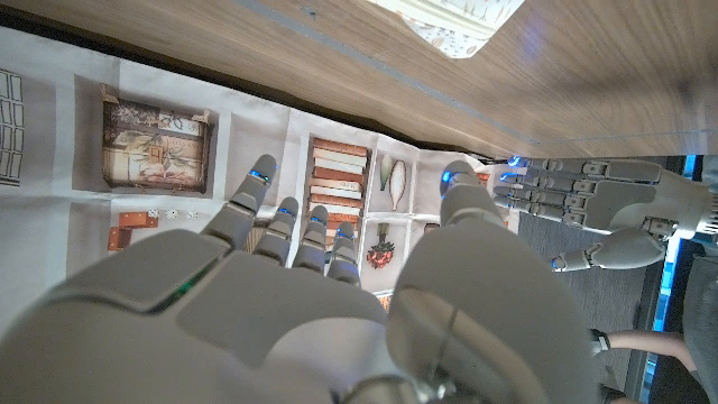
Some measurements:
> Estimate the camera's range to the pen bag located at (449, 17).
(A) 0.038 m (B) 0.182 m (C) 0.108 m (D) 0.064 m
B
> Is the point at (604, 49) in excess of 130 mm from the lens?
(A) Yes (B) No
A
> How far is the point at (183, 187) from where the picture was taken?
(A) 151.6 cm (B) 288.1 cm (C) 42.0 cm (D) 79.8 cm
C
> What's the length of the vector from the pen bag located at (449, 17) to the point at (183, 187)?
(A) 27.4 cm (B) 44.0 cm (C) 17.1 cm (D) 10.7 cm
B
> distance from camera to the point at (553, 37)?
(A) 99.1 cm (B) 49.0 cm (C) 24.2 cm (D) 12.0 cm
C
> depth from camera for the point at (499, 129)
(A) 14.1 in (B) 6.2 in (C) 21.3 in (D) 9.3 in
C
